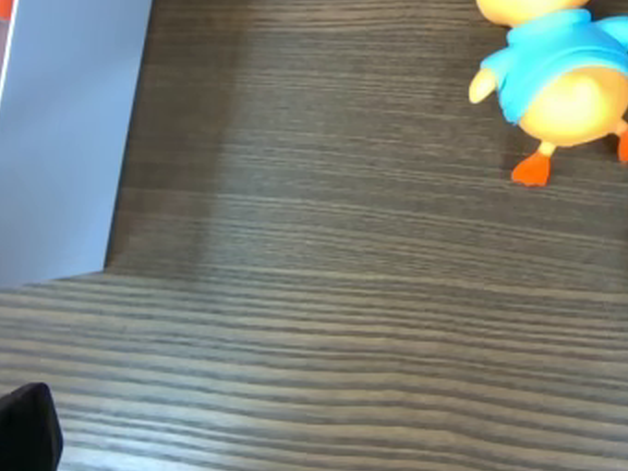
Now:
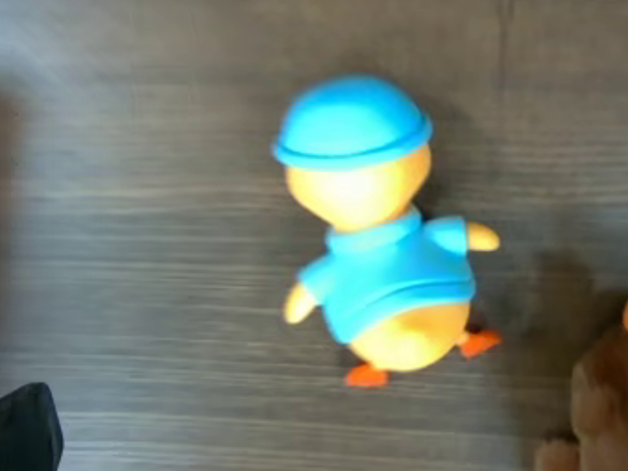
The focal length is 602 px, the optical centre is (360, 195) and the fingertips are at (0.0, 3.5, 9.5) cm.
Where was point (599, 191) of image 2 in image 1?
out of view
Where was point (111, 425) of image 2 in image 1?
[302, 211]
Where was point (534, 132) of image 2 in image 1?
out of view
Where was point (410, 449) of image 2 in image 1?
[565, 252]
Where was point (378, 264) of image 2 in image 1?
[555, 38]
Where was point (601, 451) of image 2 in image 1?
out of view
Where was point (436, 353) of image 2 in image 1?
[602, 121]
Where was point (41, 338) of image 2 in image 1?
[256, 134]
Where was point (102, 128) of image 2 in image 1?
out of view
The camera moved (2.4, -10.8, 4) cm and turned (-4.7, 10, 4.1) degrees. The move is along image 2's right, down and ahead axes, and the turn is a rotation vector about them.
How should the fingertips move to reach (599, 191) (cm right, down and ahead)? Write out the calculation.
Match in image 1: out of view, so can't triangulate
Depth by eye ≈ 24.0 cm
Right of the camera = (x - centre x) * depth / focal length = (599 - 360) * 24.0 / 602 = 9.5 cm
Down from the camera = (y - centre y) * depth / focal length = (191 - 195) * 24.0 / 602 = -0.2 cm
Offset = (right, down, depth) - fingertips = (9.5, -0.2, 24.0) - (0.0, 3.5, 9.5) = (9.5, -3.7, 14.5) cm
Between the fingers? no
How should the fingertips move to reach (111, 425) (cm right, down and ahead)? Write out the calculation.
Match in image 1: (302, 211)
Lens distortion: small
Without the rotation = (302, 211) rotated by (4.7, -10, -4.1) degrees = (192, 169)
Disparity in y = 169 - 425 = -256 px
Pixels from centre = 169 - 195 = -26 px
Depth = (focal length * move down - pixels from centre * move ahead) / disparity = (602 * (-10.8) - (-26) * 4) / (-256) = (-6501.6 - (-104)) / (-256) = -6397.6 / (-256) = 25.0 cm
Right of the camera ≈ -10.4 cm
Down from the camera ≈ 9.7 cm
Offset = (right, down, depth) - fingertips = (-10.4, 9.7, 25.0) - (0.0, 3.5, 9.5) = (-10.4, 6.2, 15.5) cm
Between the fingers? no
